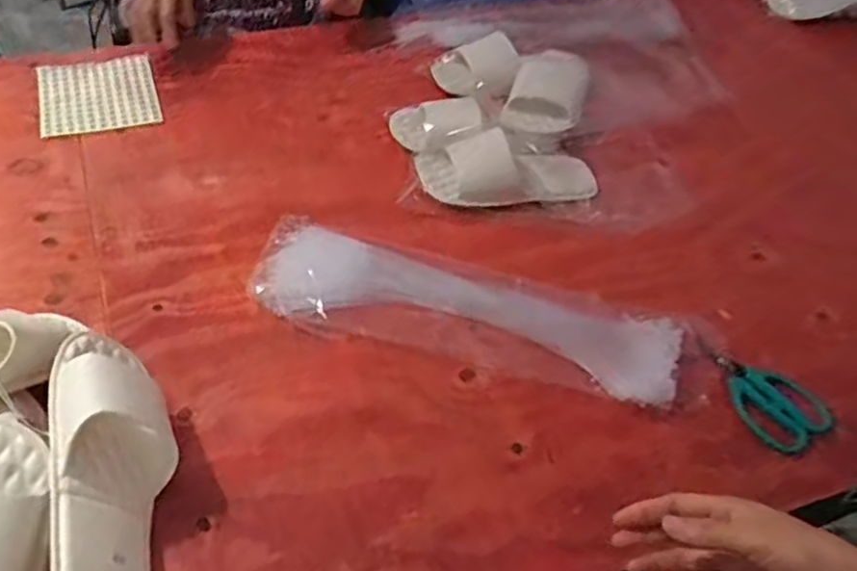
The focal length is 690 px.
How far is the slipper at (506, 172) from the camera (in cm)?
87.2
